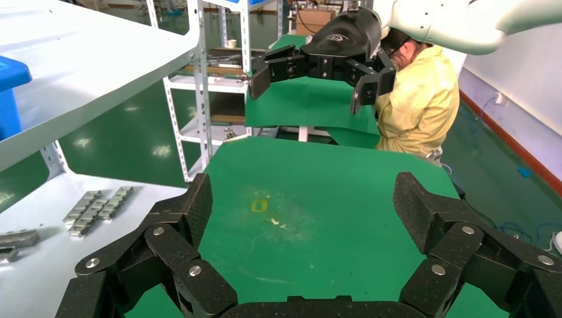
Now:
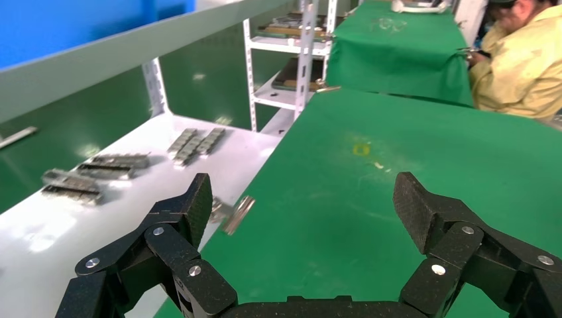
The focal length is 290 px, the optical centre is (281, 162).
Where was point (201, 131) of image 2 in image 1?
[105, 192]
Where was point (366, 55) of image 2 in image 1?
[281, 92]
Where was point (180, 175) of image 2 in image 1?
[78, 247]
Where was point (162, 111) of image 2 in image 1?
[62, 171]
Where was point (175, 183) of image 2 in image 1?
[71, 256]
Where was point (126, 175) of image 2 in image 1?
[6, 259]
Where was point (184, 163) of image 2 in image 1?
[82, 234]
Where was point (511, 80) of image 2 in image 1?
[406, 110]
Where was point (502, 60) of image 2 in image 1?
[396, 93]
